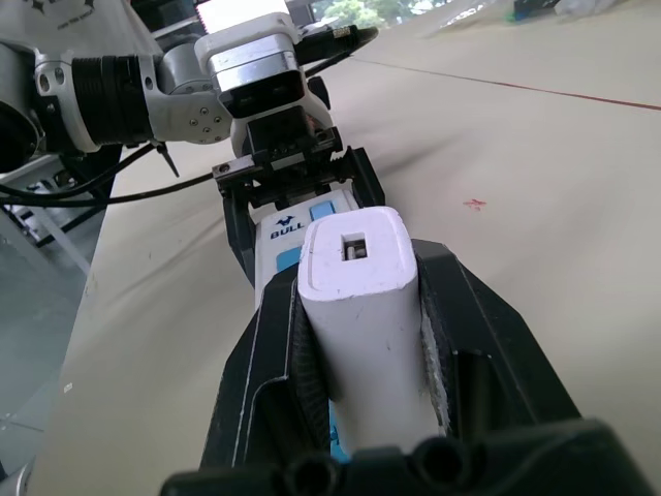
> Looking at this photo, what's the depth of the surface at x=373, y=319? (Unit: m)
0.072
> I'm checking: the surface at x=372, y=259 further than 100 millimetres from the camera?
No
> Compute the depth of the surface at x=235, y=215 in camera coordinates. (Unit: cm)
21.9
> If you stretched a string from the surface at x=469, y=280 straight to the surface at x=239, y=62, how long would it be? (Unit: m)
0.152
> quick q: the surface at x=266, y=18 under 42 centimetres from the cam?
Yes
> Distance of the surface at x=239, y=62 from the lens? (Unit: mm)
180
